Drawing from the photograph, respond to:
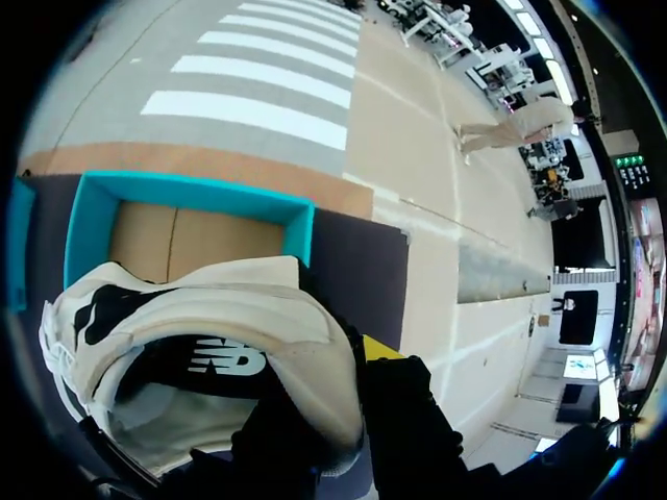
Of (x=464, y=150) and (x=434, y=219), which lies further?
(x=464, y=150)

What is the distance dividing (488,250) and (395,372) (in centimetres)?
284.1

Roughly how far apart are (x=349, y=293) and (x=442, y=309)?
158.6 cm

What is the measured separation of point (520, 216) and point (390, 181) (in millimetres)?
3508

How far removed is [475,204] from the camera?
2.24 m

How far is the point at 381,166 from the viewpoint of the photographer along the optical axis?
1546mm

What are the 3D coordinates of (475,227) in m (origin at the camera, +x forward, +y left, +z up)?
(2.183, -1.454, 0.327)

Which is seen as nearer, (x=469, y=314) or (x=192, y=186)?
(x=192, y=186)

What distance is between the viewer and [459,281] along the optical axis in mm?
1950

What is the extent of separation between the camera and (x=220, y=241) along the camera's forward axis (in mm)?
335

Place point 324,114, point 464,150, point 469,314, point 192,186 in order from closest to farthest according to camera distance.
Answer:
point 192,186 < point 324,114 < point 469,314 < point 464,150

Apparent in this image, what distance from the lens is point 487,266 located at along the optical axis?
7.554ft

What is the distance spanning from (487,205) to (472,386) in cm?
235.4

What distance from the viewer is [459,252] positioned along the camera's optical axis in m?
1.96

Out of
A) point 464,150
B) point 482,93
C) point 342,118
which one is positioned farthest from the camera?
point 482,93

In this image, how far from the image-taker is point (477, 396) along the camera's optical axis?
218.1cm

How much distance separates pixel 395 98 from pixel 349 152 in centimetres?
101.3

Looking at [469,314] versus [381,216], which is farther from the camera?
[469,314]

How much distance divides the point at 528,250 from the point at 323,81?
15.437ft

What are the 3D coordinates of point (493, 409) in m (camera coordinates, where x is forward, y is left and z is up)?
(2.608, -2.676, -2.824)

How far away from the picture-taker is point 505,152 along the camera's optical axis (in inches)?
129.70

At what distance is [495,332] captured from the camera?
2.35m

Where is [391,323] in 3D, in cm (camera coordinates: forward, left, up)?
(51.8, -10.7, -16.6)
